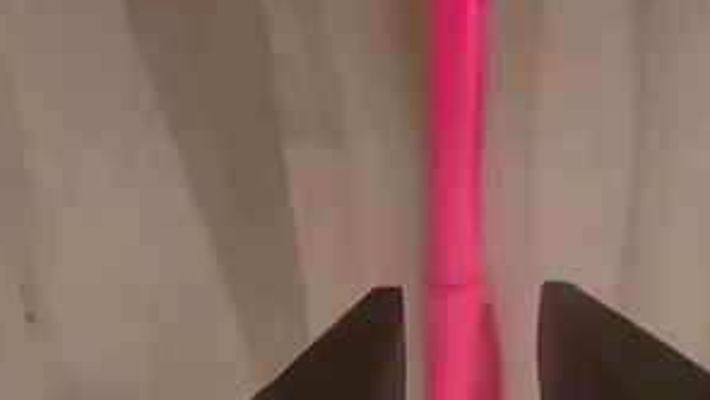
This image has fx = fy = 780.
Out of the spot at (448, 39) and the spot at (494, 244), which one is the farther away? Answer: The spot at (494, 244)
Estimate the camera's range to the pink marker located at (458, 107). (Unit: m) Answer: 0.13 m
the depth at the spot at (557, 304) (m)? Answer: 0.10 m
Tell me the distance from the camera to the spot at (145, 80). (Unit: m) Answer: 0.14 m
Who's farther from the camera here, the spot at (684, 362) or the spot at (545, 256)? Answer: The spot at (545, 256)
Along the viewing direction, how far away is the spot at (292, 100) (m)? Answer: 0.14 m
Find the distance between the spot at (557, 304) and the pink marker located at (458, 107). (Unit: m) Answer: 0.05 m
